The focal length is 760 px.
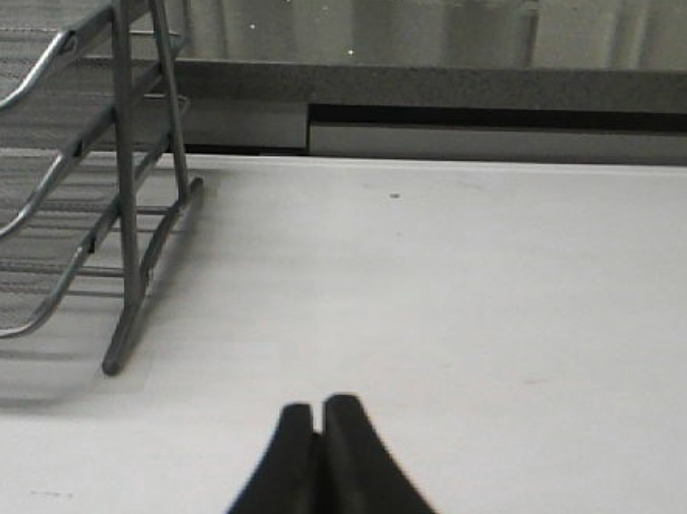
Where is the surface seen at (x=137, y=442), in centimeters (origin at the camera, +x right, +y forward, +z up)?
(-10.7, 39.5, -9.6)

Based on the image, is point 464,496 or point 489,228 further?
point 489,228

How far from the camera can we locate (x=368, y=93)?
0.73 meters

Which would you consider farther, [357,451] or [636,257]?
[636,257]

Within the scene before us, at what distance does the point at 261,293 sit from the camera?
0.53 m

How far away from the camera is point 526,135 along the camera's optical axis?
0.75 meters

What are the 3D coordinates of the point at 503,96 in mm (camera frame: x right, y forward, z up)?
(150, 724, 151)

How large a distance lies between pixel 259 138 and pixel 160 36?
24.0cm

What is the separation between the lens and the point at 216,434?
1.319 ft

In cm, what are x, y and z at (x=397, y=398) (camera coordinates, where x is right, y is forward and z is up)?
(3.0, 43.3, -8.0)

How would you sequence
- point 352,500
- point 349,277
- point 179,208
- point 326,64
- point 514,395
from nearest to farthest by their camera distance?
1. point 352,500
2. point 514,395
3. point 349,277
4. point 179,208
5. point 326,64

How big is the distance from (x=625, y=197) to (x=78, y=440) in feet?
1.68

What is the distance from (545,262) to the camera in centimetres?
58.1

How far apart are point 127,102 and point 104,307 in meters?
0.14

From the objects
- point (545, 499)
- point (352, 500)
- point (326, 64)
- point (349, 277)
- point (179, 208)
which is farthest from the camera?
point (326, 64)

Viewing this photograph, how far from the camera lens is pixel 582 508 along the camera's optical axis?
36.7cm

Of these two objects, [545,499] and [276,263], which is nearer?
[545,499]

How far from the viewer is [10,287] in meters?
0.50

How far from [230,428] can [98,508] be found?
7.9 cm

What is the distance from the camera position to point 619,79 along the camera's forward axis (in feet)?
2.34

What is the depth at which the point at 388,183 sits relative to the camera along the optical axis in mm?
704

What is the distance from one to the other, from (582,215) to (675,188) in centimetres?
11.9

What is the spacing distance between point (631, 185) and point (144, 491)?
53.5 centimetres
